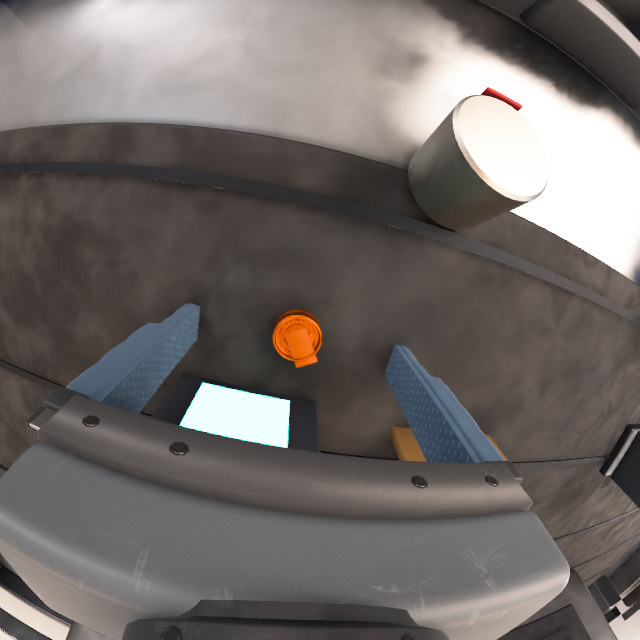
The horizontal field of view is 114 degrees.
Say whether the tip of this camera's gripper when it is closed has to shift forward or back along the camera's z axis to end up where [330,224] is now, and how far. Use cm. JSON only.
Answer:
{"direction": "back", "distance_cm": 2.0}

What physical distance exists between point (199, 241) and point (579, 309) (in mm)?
302

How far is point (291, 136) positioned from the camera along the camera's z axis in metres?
0.178

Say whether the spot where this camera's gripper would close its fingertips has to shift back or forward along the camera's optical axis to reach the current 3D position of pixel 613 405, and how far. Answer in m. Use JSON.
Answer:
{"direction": "forward", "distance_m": 0.049}

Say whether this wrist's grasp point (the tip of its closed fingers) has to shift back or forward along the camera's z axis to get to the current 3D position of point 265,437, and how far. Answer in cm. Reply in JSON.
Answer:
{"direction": "back", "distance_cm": 3.9}

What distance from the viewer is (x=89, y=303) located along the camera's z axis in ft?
0.630

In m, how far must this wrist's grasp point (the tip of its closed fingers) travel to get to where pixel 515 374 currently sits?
0.180

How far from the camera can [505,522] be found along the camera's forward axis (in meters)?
0.058

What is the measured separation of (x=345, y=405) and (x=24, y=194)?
0.302 metres

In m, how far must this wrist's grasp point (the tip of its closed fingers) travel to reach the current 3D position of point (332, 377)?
0.037

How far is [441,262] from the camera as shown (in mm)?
197

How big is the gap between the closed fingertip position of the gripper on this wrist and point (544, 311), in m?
0.196

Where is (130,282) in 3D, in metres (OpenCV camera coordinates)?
(-0.127, -0.025, 0.190)

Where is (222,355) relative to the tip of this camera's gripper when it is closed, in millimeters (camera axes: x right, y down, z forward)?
(-50, 9, 2)

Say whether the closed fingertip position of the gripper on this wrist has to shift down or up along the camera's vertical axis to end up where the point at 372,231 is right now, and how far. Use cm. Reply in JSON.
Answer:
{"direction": "up", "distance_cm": 6.9}

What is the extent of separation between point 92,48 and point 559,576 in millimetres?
364

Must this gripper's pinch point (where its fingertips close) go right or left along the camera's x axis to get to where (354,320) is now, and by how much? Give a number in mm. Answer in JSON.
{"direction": "right", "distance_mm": 38}

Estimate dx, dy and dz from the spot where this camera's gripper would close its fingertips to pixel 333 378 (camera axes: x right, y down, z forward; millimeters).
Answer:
(25, 26, 11)

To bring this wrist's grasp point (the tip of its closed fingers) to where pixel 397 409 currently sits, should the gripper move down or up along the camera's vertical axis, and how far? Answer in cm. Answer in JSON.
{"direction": "down", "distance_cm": 5.2}

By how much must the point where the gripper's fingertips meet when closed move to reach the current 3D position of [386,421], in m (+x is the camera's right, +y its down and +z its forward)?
(0.067, 0.062, 0.025)
